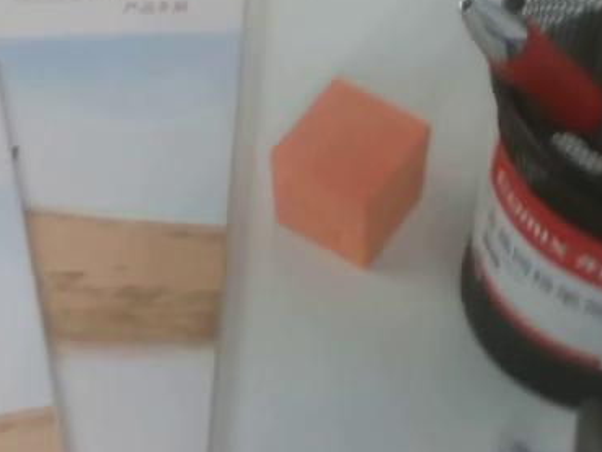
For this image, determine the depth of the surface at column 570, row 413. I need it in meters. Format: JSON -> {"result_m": 0.286}
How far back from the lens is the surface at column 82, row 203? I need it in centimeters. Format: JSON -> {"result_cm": 33.5}
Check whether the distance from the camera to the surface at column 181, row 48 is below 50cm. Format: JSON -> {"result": true}
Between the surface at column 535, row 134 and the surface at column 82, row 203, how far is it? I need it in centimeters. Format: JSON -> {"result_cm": 16.8}
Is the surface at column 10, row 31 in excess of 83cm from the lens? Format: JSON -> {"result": false}
